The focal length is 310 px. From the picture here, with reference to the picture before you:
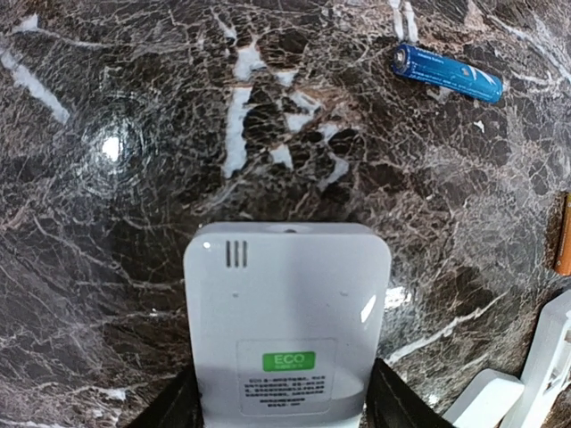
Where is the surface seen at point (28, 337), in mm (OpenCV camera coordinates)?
(-97, 48, 85)

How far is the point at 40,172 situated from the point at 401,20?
12.7cm

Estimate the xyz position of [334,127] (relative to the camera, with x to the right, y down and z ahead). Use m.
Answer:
(0.017, -0.026, 0.087)

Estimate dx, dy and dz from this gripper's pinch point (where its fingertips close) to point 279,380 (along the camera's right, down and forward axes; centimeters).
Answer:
(-0.2, -0.6, -1.3)

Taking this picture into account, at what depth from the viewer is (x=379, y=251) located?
7.6 cm

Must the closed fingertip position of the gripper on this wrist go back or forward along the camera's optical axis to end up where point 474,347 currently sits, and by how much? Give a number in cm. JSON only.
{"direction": "forward", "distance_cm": 2.3}

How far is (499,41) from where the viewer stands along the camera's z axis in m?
0.09

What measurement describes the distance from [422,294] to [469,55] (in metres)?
0.09

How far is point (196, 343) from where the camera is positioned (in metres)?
0.08

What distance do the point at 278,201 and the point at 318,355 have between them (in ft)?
0.15

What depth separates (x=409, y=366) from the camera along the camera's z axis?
110mm

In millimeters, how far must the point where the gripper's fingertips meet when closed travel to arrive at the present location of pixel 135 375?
56

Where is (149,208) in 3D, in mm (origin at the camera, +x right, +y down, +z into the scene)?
(-37, -2, 84)

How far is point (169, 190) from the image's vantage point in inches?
3.30

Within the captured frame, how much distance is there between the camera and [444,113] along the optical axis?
9.1cm

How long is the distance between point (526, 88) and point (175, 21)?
0.456ft

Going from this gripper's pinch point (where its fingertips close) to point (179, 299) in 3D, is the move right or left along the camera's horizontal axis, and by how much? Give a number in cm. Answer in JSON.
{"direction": "left", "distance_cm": 3.3}

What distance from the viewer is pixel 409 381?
0.370ft

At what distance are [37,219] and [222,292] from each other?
2.66 inches

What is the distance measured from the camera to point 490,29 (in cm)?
8.7

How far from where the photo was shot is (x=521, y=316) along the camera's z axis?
0.388 ft

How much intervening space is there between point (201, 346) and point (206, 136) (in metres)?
0.06
